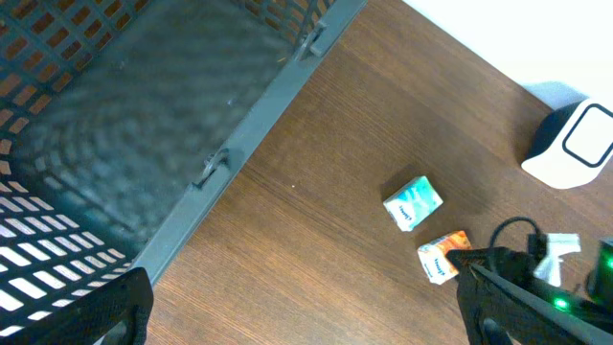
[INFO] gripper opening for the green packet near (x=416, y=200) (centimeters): 7.7
